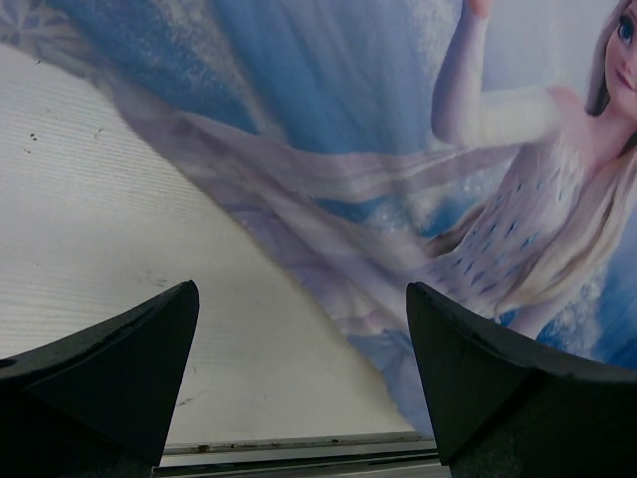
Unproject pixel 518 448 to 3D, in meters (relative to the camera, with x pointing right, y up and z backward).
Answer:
(0.036, -0.037, -0.069)

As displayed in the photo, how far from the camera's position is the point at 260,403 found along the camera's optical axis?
350 millimetres

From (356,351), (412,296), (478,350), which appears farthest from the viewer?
(356,351)

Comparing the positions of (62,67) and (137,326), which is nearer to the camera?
(137,326)

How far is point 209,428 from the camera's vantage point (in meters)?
0.33

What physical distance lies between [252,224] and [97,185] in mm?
118

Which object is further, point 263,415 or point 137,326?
point 263,415

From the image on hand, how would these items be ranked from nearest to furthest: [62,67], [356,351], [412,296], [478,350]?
[478,350] < [412,296] < [62,67] < [356,351]

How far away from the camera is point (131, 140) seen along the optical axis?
292 mm

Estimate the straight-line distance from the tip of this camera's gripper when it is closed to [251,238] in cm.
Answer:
19.3

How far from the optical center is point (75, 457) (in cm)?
7.4

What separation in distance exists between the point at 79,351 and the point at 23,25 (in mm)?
275

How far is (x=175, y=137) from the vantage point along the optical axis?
29.5 centimetres

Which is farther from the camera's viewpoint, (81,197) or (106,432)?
(81,197)

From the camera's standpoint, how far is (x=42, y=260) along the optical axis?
0.28m

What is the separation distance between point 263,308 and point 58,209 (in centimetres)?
17.3

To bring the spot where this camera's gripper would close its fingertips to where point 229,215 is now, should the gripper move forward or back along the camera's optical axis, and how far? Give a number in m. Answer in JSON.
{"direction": "forward", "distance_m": 0.176}

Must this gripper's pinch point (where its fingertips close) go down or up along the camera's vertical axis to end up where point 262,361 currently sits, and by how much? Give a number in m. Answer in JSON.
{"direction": "down", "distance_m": 0.090}

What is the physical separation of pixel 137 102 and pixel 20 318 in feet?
0.57

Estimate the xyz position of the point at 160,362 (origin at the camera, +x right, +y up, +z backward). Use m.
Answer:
(-0.045, -0.035, -0.113)

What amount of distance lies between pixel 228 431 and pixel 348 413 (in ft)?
0.39

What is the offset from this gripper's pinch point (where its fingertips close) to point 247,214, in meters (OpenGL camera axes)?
(-0.052, 0.039, -0.172)

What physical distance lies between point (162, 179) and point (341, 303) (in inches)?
7.00

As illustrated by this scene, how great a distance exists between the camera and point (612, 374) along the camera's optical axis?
63 millimetres

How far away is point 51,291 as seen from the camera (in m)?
0.28

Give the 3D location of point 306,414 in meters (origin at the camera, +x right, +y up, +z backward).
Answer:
(-0.010, -0.164, -0.369)

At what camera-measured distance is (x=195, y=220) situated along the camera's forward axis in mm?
316
